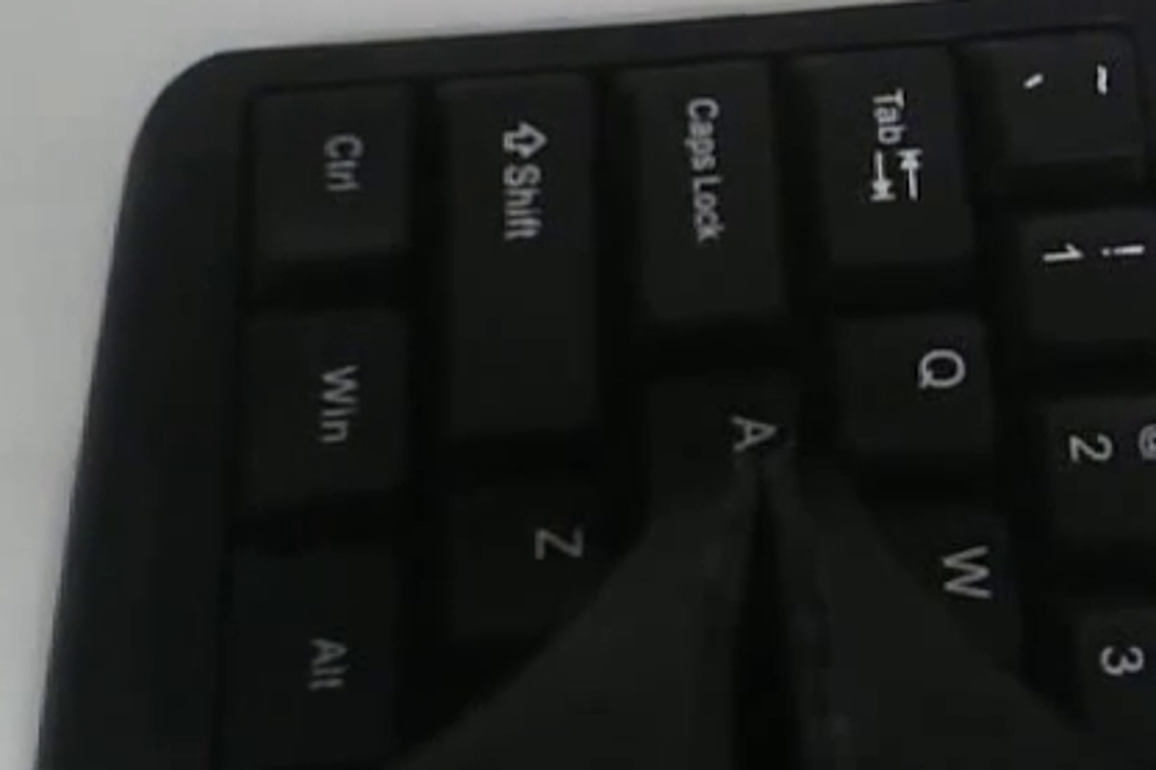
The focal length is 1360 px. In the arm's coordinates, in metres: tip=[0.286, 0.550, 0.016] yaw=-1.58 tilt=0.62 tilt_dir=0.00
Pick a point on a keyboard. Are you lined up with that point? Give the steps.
Keyboard: pixel (1099, 267)
Going straight down, the gripper lands at: (755, 618)
Offset right in the image ≈ 0.033 m
Offset up in the image ≈ 0.034 m
Image right, in the arm's axes = (cos(yaw), sin(yaw)) = (cos(-1.58), sin(-1.58)) = (-0.009, -1.000)
Image up, in the arm's axes = (-sin(yaw), cos(yaw)) = (1.000, -0.009)
Move = offset right × image right + offset up × image up = 0.033 × (-0.009, -1.000) + 0.034 × (1.000, -0.009) = (0.034, -0.033) m
New position = tip + move = (0.286, 0.550) + (0.034, -0.033) = (0.320, 0.517) m
Length of the move = √(0.034² + (-0.033)²) = 0.047 m
Lined up (within 0.02 m)? 0.047 ≥ 0.02, so no
